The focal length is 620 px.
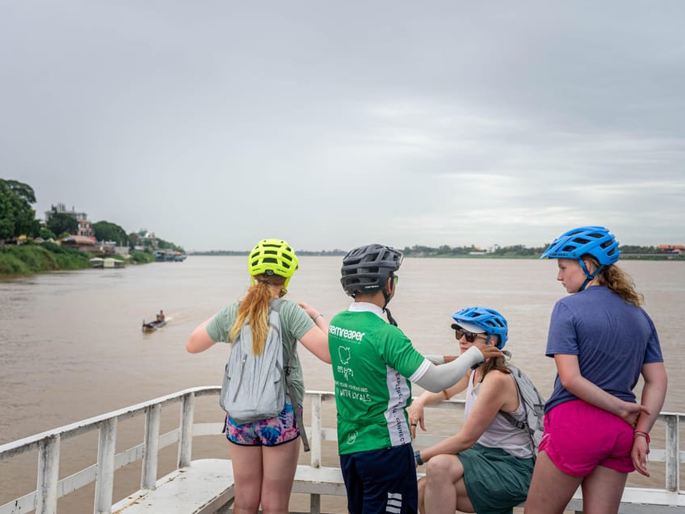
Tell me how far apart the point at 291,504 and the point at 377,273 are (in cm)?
780

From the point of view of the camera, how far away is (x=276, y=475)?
344 cm

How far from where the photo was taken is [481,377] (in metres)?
3.80

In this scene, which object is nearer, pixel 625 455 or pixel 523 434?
pixel 625 455

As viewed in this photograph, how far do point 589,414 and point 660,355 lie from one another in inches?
19.1

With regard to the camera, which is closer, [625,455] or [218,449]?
[625,455]

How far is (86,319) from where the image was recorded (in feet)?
132

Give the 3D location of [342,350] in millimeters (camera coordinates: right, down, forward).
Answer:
(0, 454, 2990)

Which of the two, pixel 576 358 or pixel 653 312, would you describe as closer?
pixel 576 358

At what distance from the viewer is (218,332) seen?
3537 millimetres

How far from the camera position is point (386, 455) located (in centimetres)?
288

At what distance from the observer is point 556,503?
117 inches

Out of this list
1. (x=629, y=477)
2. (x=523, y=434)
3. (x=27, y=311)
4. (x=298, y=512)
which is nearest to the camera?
(x=523, y=434)

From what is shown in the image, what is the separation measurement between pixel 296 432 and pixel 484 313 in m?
1.29

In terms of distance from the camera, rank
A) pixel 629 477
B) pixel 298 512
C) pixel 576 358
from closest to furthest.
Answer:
1. pixel 576 358
2. pixel 298 512
3. pixel 629 477

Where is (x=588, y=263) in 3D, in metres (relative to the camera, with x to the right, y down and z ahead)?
(1.18, 0.03, 2.96)

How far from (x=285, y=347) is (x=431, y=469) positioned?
1.15m

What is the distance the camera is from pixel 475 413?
3.61 meters

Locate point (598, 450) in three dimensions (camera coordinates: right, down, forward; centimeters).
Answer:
(117, 89, 283)

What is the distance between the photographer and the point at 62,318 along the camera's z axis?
39.4 m

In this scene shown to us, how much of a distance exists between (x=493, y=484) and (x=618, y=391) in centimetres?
111

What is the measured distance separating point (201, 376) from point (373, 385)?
19327 millimetres

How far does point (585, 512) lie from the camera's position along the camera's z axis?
297 centimetres
